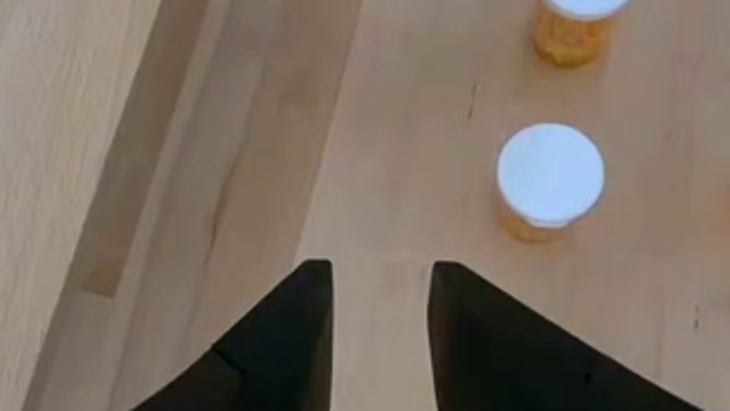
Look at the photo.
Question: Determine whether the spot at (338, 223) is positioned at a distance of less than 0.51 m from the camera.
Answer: yes

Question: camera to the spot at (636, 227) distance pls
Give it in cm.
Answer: around 38.0 cm

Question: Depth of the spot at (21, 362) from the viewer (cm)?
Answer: around 23.9 cm

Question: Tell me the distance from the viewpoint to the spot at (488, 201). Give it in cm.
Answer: around 39.1 cm

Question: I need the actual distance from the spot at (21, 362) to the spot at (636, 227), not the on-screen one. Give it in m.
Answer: around 0.292 m

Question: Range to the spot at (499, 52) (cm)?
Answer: around 41.2 cm

